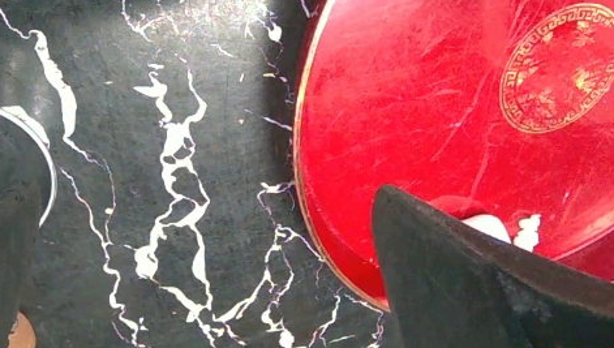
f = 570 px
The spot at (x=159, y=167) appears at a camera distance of 0.252 m.
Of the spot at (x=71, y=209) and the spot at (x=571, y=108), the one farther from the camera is the spot at (x=571, y=108).
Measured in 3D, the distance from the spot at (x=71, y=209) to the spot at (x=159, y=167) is 0.045 m.
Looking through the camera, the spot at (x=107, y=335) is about 0.297 m away.
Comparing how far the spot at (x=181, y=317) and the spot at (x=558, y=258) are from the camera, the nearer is the spot at (x=181, y=317).
